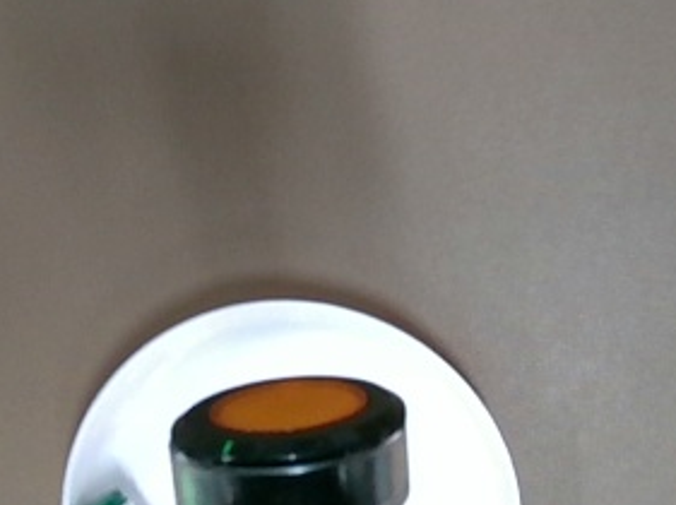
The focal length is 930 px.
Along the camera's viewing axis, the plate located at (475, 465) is 37.0 centimetres out.
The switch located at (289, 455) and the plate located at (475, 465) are 25.4 centimetres apart.
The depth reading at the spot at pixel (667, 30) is 35.2 centimetres.
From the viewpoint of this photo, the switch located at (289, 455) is 13.0 centimetres away.
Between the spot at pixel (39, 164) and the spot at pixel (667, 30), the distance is 25.3 centimetres.
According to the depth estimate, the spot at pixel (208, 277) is 37.9 centimetres from the camera.
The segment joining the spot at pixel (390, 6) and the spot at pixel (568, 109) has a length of 8.0 centimetres.
